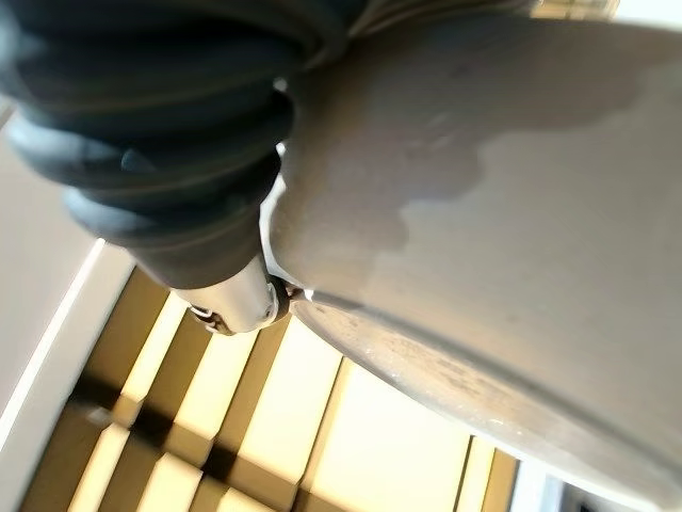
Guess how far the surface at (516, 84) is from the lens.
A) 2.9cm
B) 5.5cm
B) 5.5cm
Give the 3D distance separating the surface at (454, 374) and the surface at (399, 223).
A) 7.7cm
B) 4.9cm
B) 4.9cm
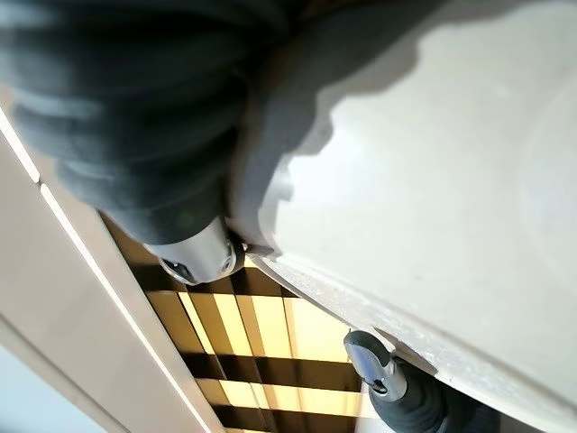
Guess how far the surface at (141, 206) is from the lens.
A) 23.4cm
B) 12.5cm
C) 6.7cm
C) 6.7cm
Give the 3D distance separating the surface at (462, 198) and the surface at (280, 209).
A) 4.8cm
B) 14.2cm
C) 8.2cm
A) 4.8cm
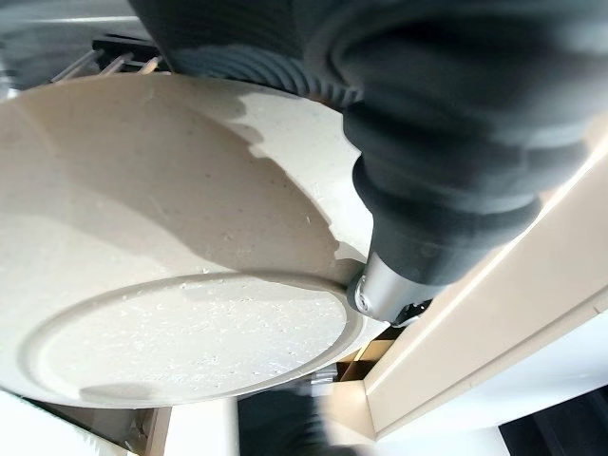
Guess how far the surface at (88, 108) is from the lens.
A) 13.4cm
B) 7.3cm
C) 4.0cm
B) 7.3cm
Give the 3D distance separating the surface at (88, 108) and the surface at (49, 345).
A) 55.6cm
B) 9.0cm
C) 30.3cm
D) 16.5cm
B) 9.0cm
